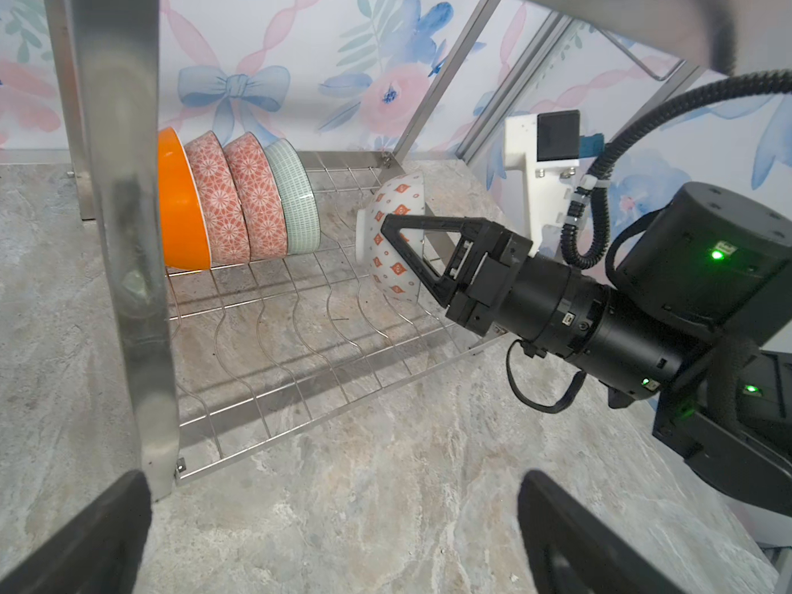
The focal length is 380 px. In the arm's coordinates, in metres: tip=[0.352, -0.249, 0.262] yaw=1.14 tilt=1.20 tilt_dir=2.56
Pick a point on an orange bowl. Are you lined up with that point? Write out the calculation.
Orange bowl: pixel (180, 203)
Going straight down, the gripper lands at: (210, 577)
Gap right in the image ≈ -0.078 m
Gap up in the image ≈ 0.202 m
Image right, in the arm's axes = (cos(yaw), sin(yaw)) = (cos(1.14), sin(1.14)) = (0.418, 0.909)
Image up, in the arm's axes = (-sin(yaw), cos(yaw)) = (-0.909, 0.418)
Move = gap right × image right + gap up × image up = -0.078 × (0.418, 0.909) + 0.202 × (-0.909, 0.418) = (-0.216, 0.014) m
Target = tip + move = (0.352, -0.249) + (-0.216, 0.014) = (0.136, -0.235) m
Length of the move = √((-0.216)² + 0.014²) = 0.216 m
Lined up (within 0.02 m)? 0.216 ≥ 0.02, so no
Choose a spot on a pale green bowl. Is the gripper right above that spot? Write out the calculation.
Pale green bowl: pixel (298, 197)
Going straight down, the gripper lands at: (210, 577)
Gap right in the image ≈ 0.012 m
Gap up in the image ≈ 0.251 m
Image right, in the arm's axes = (cos(yaw), sin(yaw)) = (cos(1.14), sin(1.14)) = (0.418, 0.909)
Image up, in the arm's axes = (-sin(yaw), cos(yaw)) = (-0.909, 0.418)
Move = gap right × image right + gap up × image up = 0.012 × (0.418, 0.909) + 0.251 × (-0.909, 0.418) = (-0.223, 0.116) m
Target = tip + move = (0.352, -0.249) + (-0.223, 0.116) = (0.129, -0.133) m
Length of the move = √((-0.223)² + 0.116²) = 0.251 m
Lined up (within 0.02 m)? 0.251 ≥ 0.02, so no
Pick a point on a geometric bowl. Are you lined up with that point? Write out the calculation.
Geometric bowl: pixel (397, 202)
Going straight down, the gripper lands at: (210, 577)
Gap right in the image ≈ 0.086 m
Gap up in the image ≈ 0.223 m
Image right, in the arm's axes = (cos(yaw), sin(yaw)) = (cos(1.14), sin(1.14)) = (0.418, 0.909)
Image up, in the arm's axes = (-sin(yaw), cos(yaw)) = (-0.909, 0.418)
Move = gap right × image right + gap up × image up = 0.086 × (0.418, 0.909) + 0.223 × (-0.909, 0.418) = (-0.167, 0.171) m
Target = tip + move = (0.352, -0.249) + (-0.167, 0.171) = (0.185, -0.078) m
Length of the move = √((-0.167)² + 0.171²) = 0.239 m
Lined up (within 0.02 m)? 0.239 ≥ 0.02, so no
